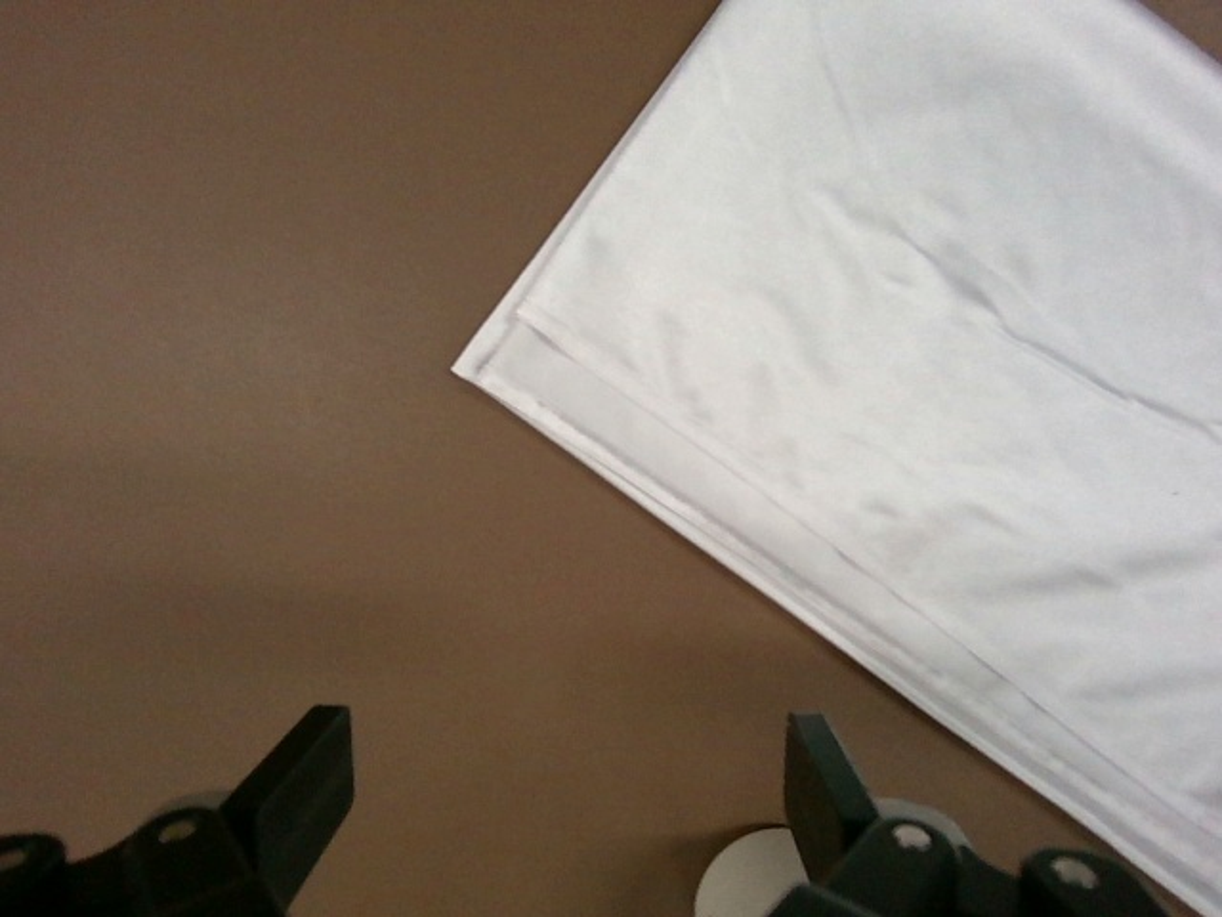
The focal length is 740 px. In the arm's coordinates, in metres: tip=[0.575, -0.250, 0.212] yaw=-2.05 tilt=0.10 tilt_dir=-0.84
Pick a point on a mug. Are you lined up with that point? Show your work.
Mug: pixel (741, 883)
Spot straight below the gripper: (584, 589)
Gap right in the image ≈ 0.073 m
Gap up in the image ≈ -0.136 m
Image right, in the arm's axes = (cos(yaw), sin(yaw)) = (cos(-2.05), sin(-2.05)) = (-0.461, -0.887)
Image up, in the arm's axes = (-sin(yaw), cos(yaw)) = (0.887, -0.461)
Move = gap right × image right + gap up × image up = 0.073 × (-0.461, -0.887) + (-0.136) × (0.887, -0.461) = (-0.154, -0.002) m
New position = tip + move = (0.575, -0.250) + (-0.154, -0.002) = (0.421, -0.252) m
Length of the move = √((-0.154)² + (-0.002)²) = 0.154 m
Lined up (within 0.02 m)? 0.154 ≥ 0.02, so no
